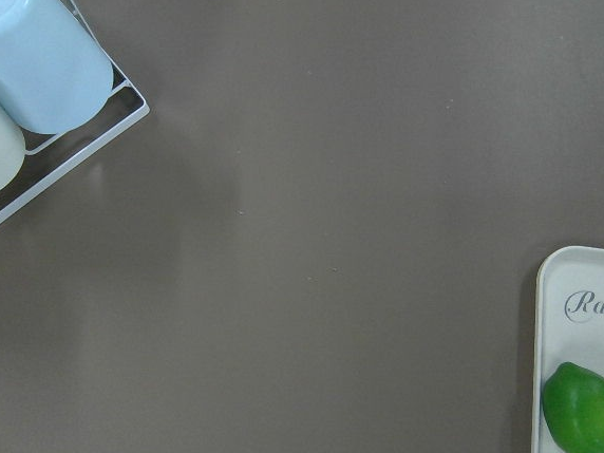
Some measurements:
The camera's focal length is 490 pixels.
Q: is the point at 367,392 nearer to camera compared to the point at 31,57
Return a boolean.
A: False
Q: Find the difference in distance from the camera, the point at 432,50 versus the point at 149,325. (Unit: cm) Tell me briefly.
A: That's about 6.5 centimeters.
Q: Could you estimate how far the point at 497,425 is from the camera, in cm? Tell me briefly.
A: Somewhere near 39.0 centimeters.
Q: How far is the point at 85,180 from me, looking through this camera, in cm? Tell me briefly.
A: About 39.8 centimeters.
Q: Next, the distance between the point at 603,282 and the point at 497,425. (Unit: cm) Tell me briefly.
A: They're about 15.1 centimeters apart.
